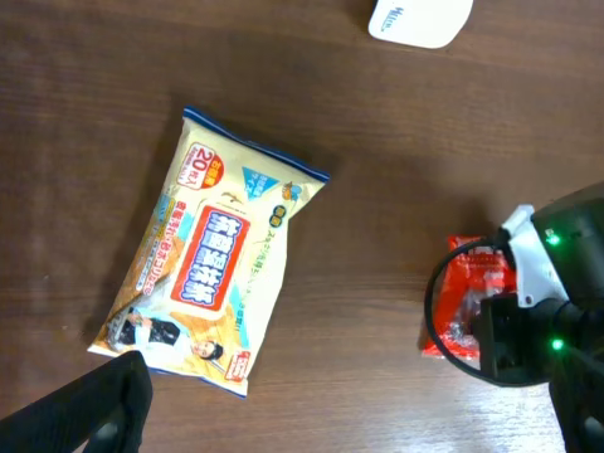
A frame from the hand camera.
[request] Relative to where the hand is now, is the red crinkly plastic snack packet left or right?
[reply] Right.
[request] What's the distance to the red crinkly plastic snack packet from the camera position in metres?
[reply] 0.380 meters.
